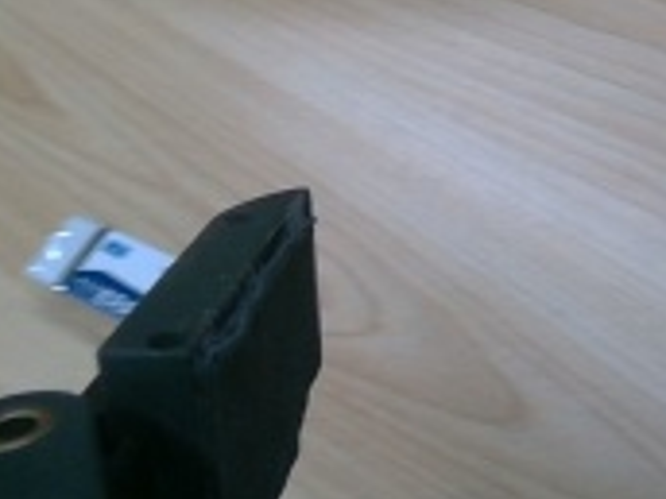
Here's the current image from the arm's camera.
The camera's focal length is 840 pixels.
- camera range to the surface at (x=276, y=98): 224 millimeters
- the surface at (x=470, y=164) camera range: 199 millimeters
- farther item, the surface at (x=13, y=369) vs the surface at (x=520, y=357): the surface at (x=13, y=369)
